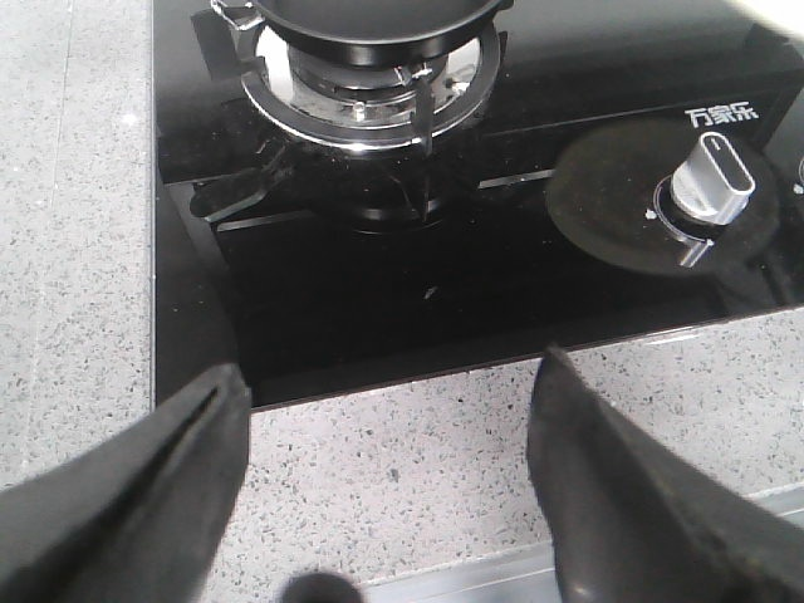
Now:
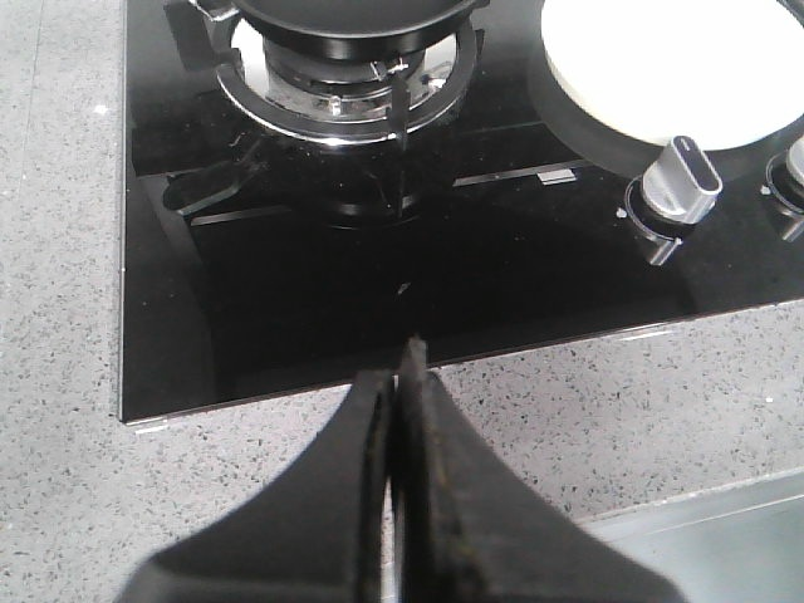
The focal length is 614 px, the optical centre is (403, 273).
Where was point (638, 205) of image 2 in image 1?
[668, 206]
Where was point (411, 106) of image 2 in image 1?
[435, 110]
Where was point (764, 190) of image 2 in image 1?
[797, 189]
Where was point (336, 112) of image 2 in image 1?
[360, 118]
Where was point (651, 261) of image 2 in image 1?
[681, 263]
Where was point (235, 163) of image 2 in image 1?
[261, 170]
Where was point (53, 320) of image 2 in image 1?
[86, 328]
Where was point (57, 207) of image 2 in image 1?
[88, 216]
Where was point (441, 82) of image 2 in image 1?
[465, 85]
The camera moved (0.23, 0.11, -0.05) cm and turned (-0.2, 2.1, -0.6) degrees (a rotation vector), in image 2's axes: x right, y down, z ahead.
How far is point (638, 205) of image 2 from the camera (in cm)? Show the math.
Match in image 1: (668, 206)
Lens distortion: small
With the camera's turn undone = (668, 206) rotated by (0.2, -2.1, 0.6) degrees = (642, 207)
Parallax in x = 642 - 638 = 4 px, too small to triangulate
Estimated depth ≈ 36.2 cm
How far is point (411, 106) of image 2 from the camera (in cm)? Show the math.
Match in image 1: (435, 110)
Lens distortion: small
With the camera's turn undone = (435, 110) rotated by (0.2, -2.1, 0.6) degrees = (414, 108)
Parallax in x = 414 - 411 = 3 px, too small to triangulate
Estimated depth ≈ 39.3 cm
